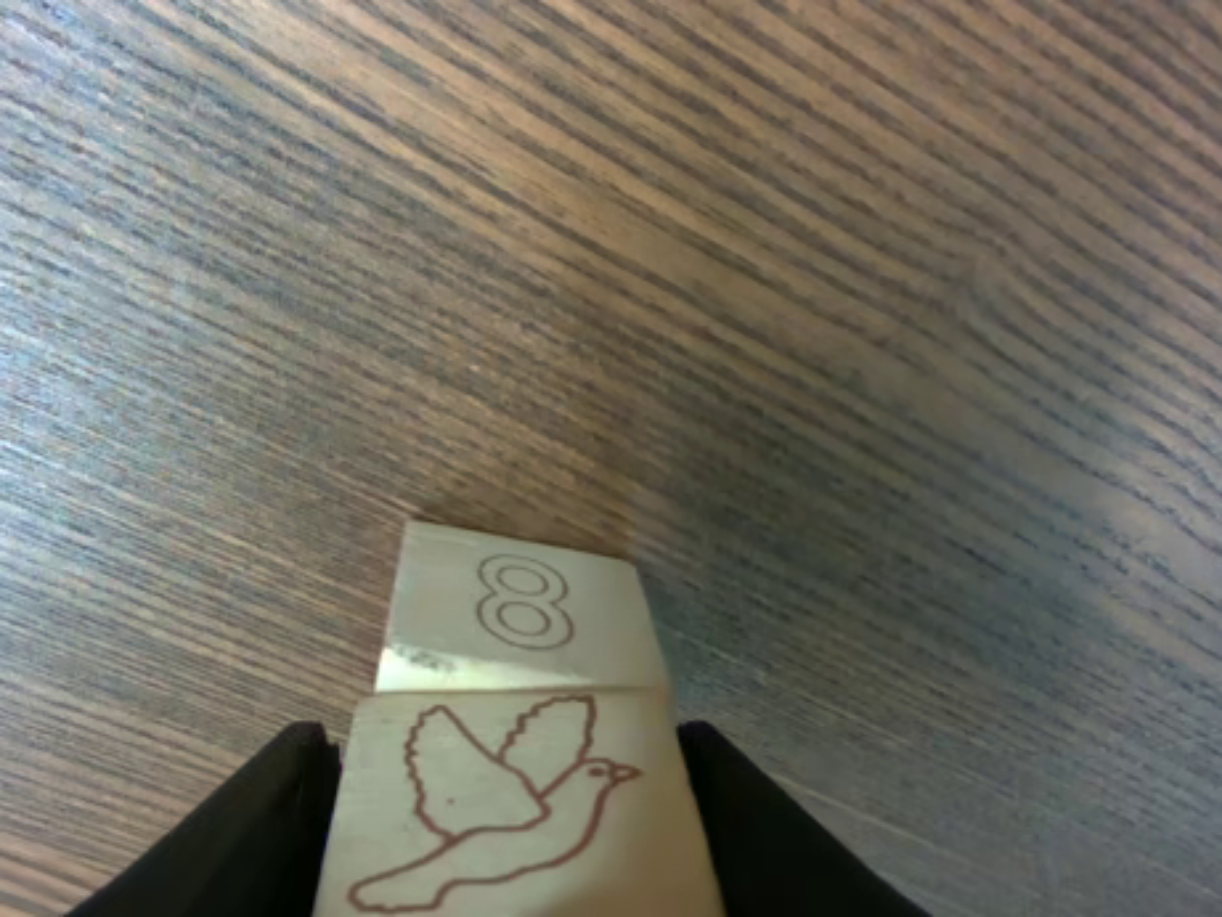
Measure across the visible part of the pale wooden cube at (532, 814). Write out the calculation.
Real size ~ 3.0 cm
Endpoints: (335, 814), (695, 814)
Size in pixels = 695 - 335 = 360 px
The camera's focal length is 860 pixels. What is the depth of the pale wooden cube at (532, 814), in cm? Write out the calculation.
Depth = focal length * real size / size in pixels = 860 * 3.0 / 360 = 7.2 cm
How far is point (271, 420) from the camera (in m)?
0.107
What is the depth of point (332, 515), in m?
0.113
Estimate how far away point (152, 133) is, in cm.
9.4
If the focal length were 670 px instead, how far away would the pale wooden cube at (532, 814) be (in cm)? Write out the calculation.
Depth = focal length * real size / size in pixels = 670 * 3.0 / 360 = 5.6 cm
